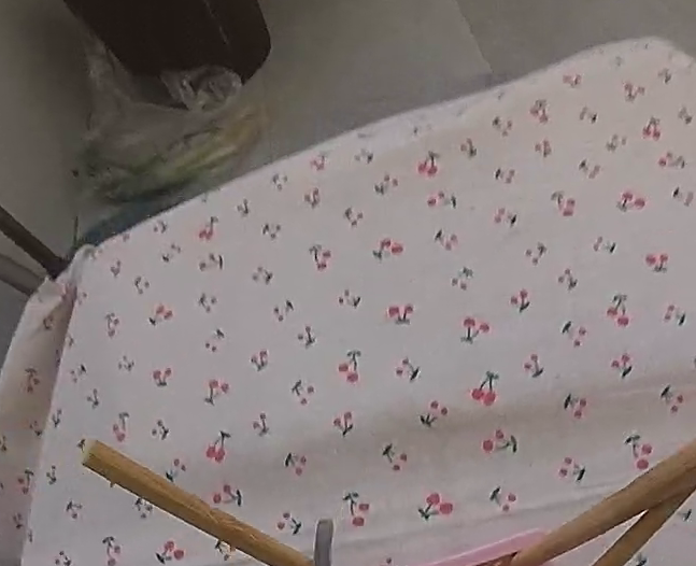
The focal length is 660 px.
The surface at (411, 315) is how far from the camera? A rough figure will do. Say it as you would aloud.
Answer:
three hundred seventy-three millimetres
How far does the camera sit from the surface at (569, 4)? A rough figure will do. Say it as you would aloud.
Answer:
eight hundred seventy-six millimetres
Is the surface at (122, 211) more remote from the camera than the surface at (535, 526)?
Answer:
yes
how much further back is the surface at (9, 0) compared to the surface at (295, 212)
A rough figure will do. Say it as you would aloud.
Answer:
three hundred seventy-three millimetres
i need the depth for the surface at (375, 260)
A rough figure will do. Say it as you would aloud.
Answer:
three hundred ninety-seven millimetres
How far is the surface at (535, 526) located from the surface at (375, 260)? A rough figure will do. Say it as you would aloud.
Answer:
one hundred seventy-eight millimetres
